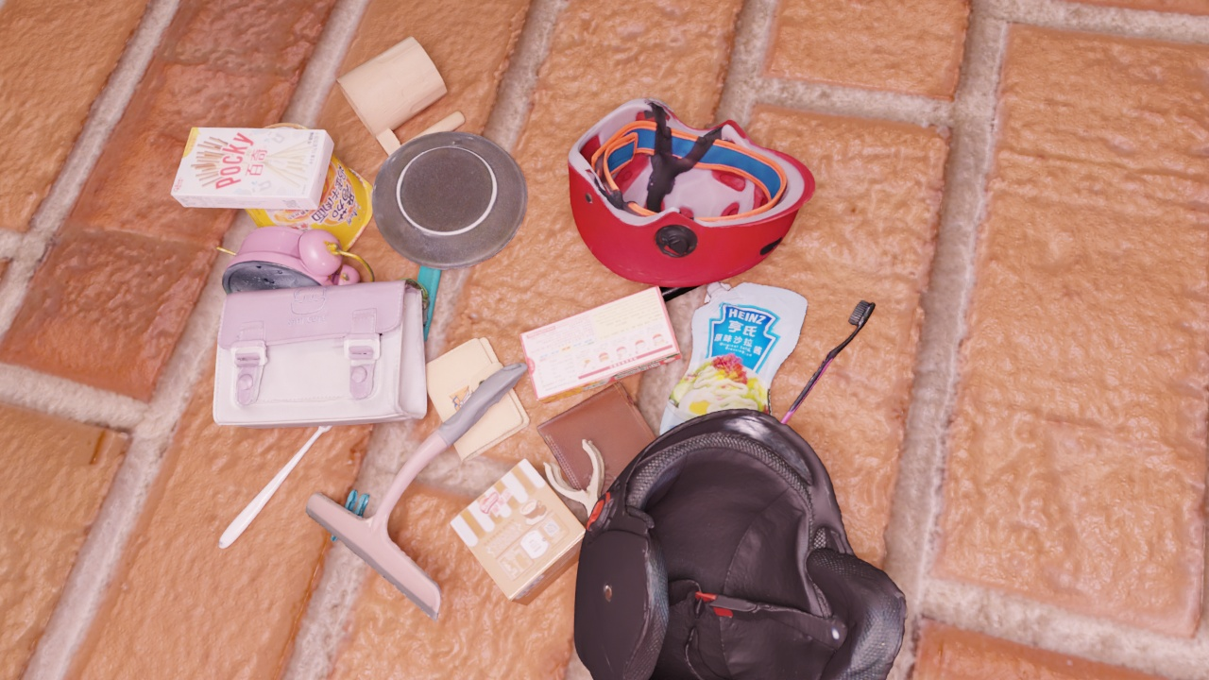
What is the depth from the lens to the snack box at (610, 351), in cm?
89.9
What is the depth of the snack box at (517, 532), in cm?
82.5
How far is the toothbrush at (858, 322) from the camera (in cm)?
87.8
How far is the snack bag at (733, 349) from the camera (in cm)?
88.0
